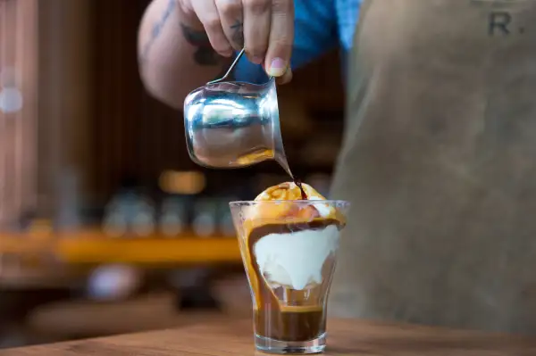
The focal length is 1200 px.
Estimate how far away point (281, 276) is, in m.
0.850
